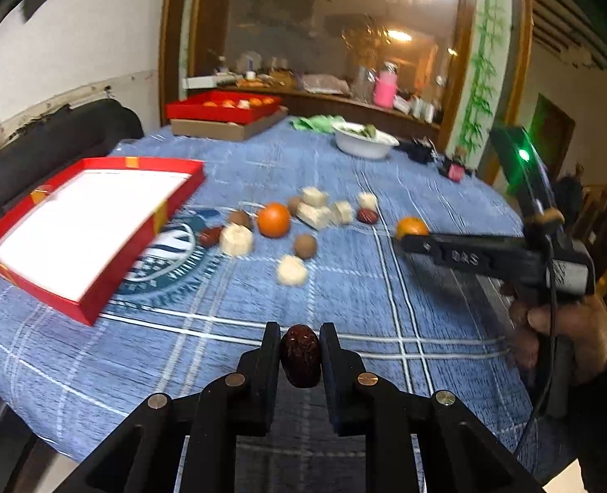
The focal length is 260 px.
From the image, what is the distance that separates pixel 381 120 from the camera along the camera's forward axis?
845 millimetres

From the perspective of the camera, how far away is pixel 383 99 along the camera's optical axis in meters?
0.813

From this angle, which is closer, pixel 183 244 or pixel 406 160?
pixel 183 244

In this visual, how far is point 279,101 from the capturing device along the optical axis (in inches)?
25.78

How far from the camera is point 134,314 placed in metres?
0.156

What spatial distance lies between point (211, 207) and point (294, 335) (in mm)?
219

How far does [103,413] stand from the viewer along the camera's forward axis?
0.089 m

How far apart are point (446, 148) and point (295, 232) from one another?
0.887 metres

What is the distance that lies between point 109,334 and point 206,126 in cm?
49.0

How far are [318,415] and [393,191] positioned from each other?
0.355m

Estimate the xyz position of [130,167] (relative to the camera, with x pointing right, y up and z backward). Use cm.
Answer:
(-27.5, 13.3, -32.7)

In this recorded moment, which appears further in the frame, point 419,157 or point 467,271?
point 419,157

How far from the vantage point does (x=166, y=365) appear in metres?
0.130

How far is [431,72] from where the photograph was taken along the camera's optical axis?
800 mm

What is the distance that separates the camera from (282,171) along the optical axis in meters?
0.385

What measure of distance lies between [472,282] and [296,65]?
1.215 meters

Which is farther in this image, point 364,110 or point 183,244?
point 364,110

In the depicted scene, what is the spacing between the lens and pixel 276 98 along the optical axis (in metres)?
0.653

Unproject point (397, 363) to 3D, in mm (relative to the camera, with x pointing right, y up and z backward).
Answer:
(66, -80, -155)

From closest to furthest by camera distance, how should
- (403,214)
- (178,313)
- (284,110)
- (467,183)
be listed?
(178,313), (403,214), (467,183), (284,110)

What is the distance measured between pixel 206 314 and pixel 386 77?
0.970m

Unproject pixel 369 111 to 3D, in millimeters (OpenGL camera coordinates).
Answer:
(250, 510, -837)

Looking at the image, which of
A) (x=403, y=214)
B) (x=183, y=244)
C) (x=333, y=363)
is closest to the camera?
(x=333, y=363)
